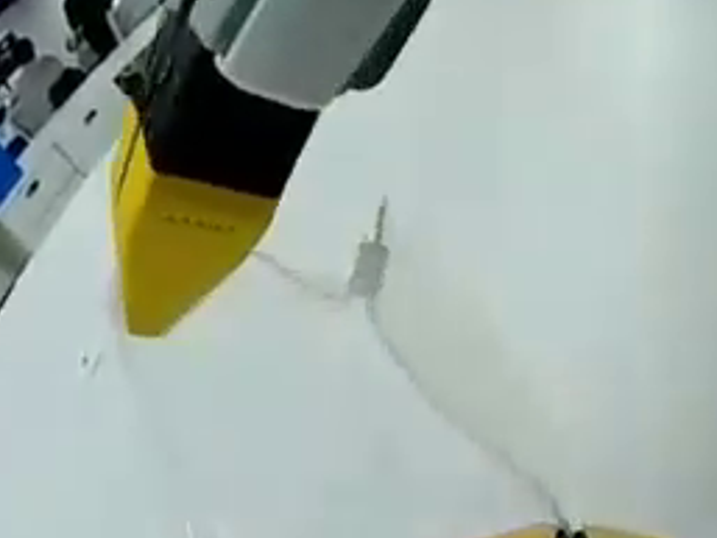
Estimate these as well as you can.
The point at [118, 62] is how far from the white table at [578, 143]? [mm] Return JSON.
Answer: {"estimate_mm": 2628}
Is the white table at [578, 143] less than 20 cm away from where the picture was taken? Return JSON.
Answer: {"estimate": false}
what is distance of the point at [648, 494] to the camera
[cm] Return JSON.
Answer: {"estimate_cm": 19.7}
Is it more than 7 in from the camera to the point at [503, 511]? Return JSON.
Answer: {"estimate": true}
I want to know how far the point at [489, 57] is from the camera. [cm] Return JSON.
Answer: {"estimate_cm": 49.3}
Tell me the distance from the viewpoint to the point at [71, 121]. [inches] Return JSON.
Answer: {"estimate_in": 90.4}
